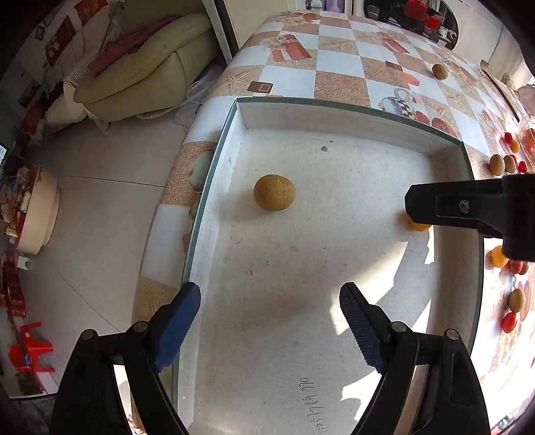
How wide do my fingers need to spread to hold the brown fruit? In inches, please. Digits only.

1.1

